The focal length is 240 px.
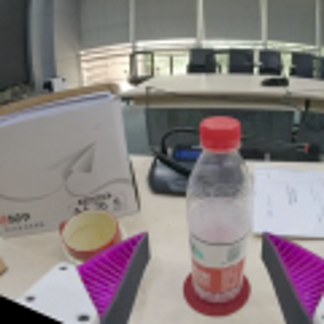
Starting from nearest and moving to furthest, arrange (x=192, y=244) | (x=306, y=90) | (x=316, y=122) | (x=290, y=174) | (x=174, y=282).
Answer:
(x=192, y=244), (x=174, y=282), (x=290, y=174), (x=306, y=90), (x=316, y=122)

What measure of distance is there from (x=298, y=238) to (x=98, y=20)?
5.286 meters

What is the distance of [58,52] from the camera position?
390.9cm

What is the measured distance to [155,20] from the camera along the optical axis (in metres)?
4.203

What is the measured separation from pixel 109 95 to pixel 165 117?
4.802ft

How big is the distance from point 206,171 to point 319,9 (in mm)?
5797

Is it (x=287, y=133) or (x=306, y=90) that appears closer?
(x=306, y=90)

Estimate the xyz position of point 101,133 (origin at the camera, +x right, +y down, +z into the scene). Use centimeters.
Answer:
(-9.4, -4.1, 34.9)

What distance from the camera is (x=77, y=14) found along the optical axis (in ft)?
13.511

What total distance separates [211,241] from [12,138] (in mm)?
316

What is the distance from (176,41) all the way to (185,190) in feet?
15.210

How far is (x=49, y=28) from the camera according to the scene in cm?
358.6

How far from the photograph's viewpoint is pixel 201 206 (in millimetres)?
186

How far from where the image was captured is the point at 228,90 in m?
1.460

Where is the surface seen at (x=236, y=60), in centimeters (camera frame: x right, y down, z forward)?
(141.0, -200.4, 418.6)

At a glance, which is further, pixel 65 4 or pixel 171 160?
pixel 65 4

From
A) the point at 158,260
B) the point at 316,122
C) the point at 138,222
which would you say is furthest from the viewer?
the point at 316,122

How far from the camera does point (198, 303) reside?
10.29 inches

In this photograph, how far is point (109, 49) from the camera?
4543 millimetres

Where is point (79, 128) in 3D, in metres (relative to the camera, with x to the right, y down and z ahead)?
(-0.124, -0.048, 0.334)

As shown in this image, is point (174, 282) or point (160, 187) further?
point (160, 187)

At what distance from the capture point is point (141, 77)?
4485mm

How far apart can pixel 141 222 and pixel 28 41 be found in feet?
14.847
